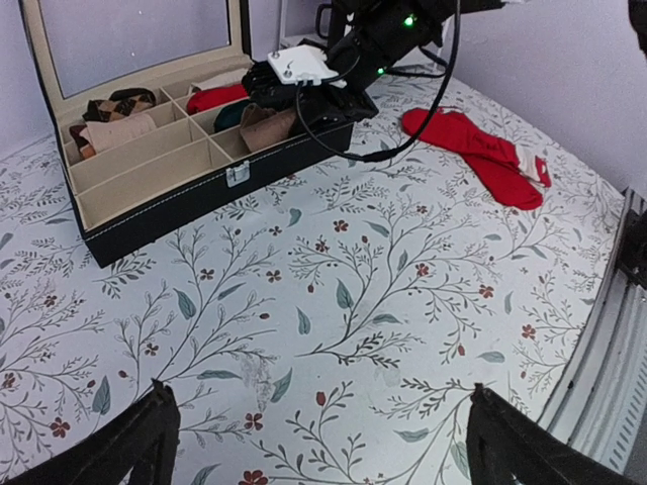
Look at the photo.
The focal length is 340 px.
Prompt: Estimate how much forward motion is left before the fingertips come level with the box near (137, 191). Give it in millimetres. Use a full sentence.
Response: Projected onto the approach axis, the distance from the fingertips to the box comes to 268 mm.

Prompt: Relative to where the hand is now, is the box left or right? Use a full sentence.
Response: To line up with the box, the gripper must shift left.

